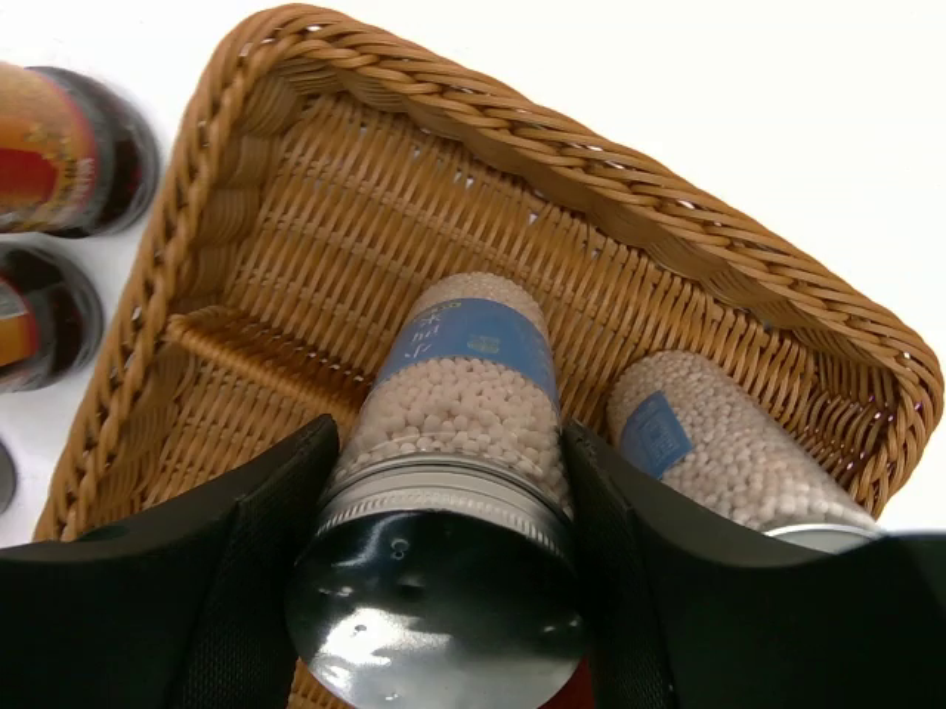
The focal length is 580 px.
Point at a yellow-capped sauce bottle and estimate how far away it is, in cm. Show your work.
Pixel: (77, 148)
Endpoints: (79, 74), (79, 237)
Apparent size = 237 − 74 = 163 px
Real size ≈ 6.2 cm
Distance = focal length × real size ÷ apparent size = 580 × 6.2 ÷ 163 = 22.1 cm
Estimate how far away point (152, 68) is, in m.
0.239
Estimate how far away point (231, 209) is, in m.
0.223
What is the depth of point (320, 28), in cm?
18.4
